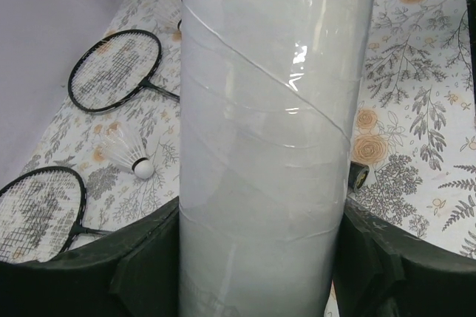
- If the arm picks up objects in order from the right of the image to the left, which does it grab first, the long white tube or the white shuttlecock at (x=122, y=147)?
- the long white tube
- If the camera were pointing due south, would the long white tube be west or east of the white shuttlecock?
- west
- Is `depth(the white shuttlecock) - depth(the long white tube)` negative or positive?
- positive
- Would `dist(the white shuttlecock) > dist(the long white tube)` evaluate to true, with dist measured from the camera?
- yes
